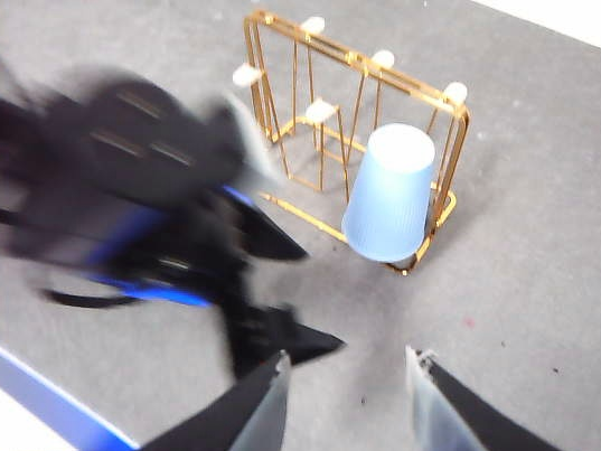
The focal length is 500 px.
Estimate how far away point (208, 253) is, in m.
0.251
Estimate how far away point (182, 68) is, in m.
0.658
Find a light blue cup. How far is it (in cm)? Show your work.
Position in the image: (385, 217)
Edge pixels: (378, 261), (398, 123)
Apparent size = sqrt((398 - 378)^2 + (261 - 123)^2) = 139 px
Actual size: about 12.7 cm
Distance from the camera = focal length * actual size / apparent size = 500 * 12.7 / 139 = 45.7 cm
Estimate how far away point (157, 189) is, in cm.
21.3
